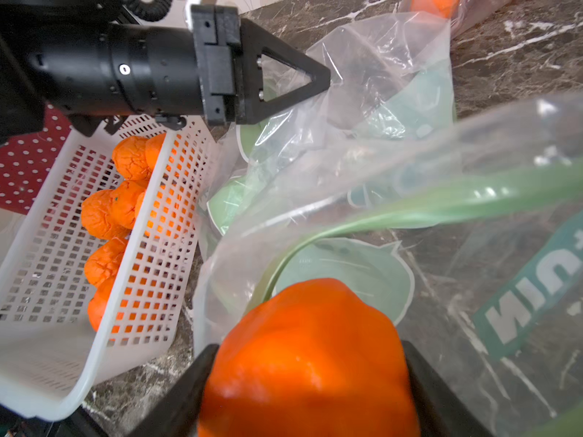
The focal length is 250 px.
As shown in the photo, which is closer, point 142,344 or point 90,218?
point 142,344

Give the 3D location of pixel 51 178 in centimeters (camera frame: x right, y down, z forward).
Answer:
(-35.5, -5.5, 39.2)

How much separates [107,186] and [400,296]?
0.481m

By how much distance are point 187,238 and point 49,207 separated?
0.234 m

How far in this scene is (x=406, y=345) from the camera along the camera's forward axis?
9.3cm

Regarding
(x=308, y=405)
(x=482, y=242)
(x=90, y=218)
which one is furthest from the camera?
(x=90, y=218)

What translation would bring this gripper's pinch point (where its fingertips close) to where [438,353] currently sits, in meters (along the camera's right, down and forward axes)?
(0.109, 0.050, 0.092)

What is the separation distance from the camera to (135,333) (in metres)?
0.251

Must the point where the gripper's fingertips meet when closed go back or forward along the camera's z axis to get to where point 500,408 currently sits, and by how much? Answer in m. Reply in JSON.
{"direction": "forward", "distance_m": 0.065}

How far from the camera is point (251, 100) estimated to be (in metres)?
0.192

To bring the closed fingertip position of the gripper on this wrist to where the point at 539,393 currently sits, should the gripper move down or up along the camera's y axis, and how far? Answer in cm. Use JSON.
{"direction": "down", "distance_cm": 6.1}

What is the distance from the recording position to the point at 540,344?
0.161 metres

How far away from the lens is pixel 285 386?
6.4cm

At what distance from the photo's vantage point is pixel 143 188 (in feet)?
1.145

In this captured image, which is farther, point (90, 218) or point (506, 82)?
point (90, 218)

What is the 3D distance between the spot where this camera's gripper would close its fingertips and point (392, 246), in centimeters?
16.5

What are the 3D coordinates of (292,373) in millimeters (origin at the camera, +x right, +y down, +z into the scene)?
(0, 38, 64)

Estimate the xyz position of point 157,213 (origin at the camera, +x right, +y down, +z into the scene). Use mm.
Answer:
(-140, -5, 269)

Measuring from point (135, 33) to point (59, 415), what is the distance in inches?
10.75

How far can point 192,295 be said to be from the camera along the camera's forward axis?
32.1 centimetres

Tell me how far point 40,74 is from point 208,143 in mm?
199

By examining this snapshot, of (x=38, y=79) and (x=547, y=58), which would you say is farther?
(x=547, y=58)

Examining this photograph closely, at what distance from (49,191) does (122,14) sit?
32.4 centimetres

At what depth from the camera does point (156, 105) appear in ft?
0.617

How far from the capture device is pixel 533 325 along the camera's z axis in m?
0.166

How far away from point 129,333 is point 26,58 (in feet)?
0.691

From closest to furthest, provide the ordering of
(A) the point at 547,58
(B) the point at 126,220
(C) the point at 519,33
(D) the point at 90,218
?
1. (A) the point at 547,58
2. (C) the point at 519,33
3. (B) the point at 126,220
4. (D) the point at 90,218
